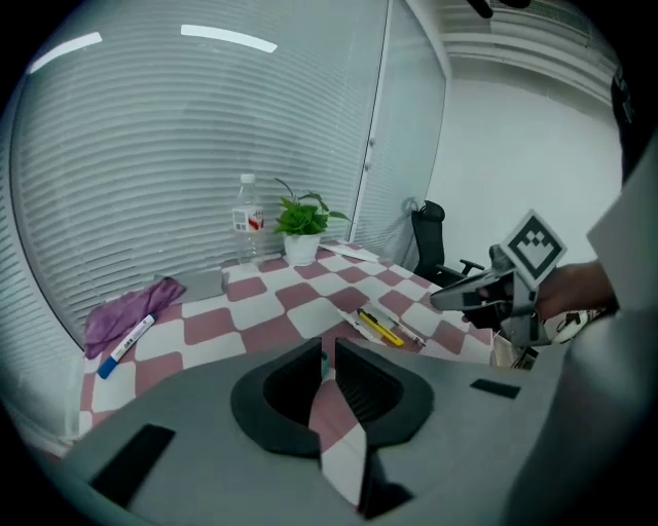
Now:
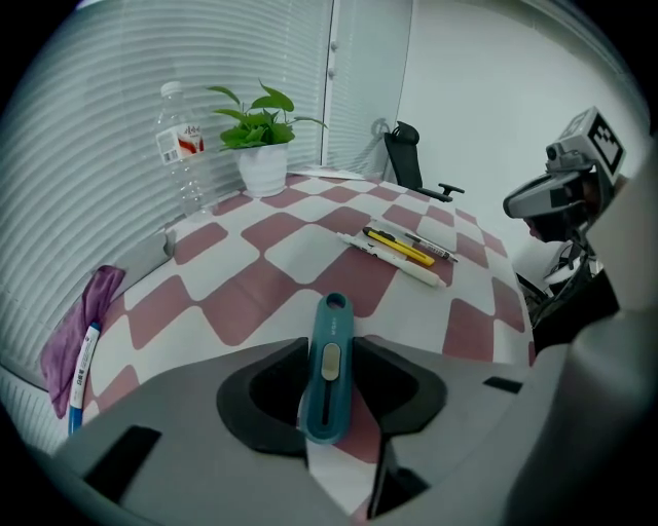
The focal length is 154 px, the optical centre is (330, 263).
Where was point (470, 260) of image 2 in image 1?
[441, 346]
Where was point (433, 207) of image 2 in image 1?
[429, 294]
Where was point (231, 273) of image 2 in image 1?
[264, 319]
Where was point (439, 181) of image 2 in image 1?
[461, 257]
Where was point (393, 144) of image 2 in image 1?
[419, 221]
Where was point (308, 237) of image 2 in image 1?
[318, 307]
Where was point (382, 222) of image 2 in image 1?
[374, 306]
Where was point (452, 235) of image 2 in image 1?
[435, 322]
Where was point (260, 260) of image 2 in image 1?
[283, 316]
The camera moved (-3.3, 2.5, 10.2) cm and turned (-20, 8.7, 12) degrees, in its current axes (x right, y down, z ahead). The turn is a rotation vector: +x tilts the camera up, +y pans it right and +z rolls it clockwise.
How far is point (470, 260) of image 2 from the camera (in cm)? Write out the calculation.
In image 1: (441, 346)
Lens distortion: too large to triangulate
Estimated depth ≈ 19.5 cm
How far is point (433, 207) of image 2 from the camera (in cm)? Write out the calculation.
In image 1: (429, 294)
Lens distortion: too large to triangulate
Estimated depth ≈ 32.2 cm
